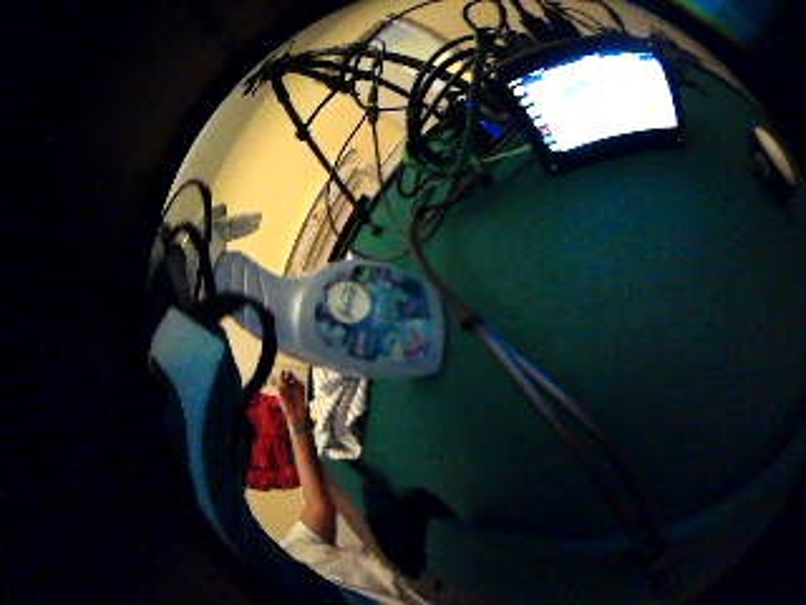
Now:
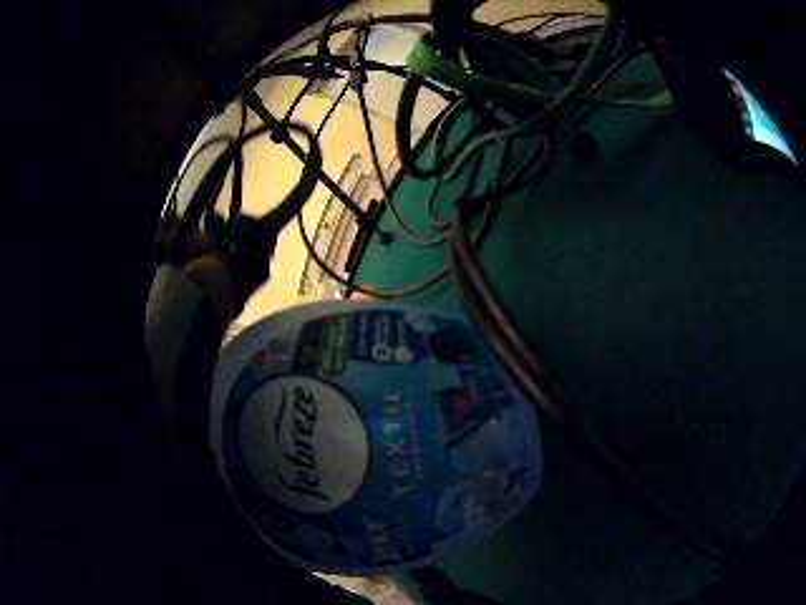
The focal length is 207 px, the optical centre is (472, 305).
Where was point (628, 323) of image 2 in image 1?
[482, 259]
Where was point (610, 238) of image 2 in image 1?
[484, 225]
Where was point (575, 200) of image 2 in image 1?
[477, 208]
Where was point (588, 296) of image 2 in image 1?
[470, 251]
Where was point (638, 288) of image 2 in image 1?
[488, 244]
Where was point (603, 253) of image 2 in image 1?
[479, 232]
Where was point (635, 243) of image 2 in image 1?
[493, 226]
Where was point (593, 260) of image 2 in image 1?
[475, 236]
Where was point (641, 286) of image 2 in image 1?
[489, 243]
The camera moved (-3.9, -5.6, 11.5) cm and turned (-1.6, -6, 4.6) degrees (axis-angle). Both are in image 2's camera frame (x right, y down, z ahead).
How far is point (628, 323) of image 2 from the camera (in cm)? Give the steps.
In image 1: (482, 259)
Lens distortion: too large to triangulate
Estimated depth ≈ 6.8 cm
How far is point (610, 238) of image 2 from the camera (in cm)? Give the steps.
In image 1: (484, 225)
Lens distortion: too large to triangulate
Estimated depth ≈ 8.0 cm
